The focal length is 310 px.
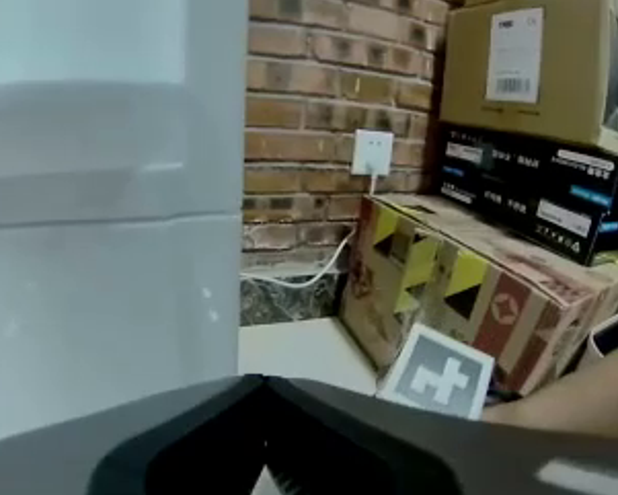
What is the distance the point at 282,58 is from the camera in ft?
1.572

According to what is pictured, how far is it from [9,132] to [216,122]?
0.085 metres

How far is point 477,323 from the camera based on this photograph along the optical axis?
378 millimetres

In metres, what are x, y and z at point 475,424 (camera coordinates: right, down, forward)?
(0.045, 0.047, 0.074)

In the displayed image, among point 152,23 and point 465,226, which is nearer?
point 152,23

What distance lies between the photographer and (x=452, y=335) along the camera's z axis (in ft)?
1.365

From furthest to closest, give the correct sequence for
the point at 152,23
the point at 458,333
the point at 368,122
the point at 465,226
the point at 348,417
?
the point at 368,122 > the point at 465,226 > the point at 458,333 > the point at 152,23 > the point at 348,417

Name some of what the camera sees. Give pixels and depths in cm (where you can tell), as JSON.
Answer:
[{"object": "cardboard box", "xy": [465, 66], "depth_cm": 51.6}, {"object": "water dispenser", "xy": [15, 70]}, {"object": "blurred white sticker", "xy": [514, 54], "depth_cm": 42.0}]

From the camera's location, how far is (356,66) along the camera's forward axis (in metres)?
0.531

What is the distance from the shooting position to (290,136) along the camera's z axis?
1.785 ft

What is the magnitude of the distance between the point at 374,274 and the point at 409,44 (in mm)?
462

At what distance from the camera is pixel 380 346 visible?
1.892 feet

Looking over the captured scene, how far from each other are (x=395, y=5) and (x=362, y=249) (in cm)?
48.8

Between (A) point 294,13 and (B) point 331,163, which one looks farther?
(B) point 331,163

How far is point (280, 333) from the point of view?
0.661 metres

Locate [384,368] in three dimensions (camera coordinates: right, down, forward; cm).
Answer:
(14.5, 22.6, 56.8)

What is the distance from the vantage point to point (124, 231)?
12.0cm

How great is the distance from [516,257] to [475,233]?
9.3 centimetres
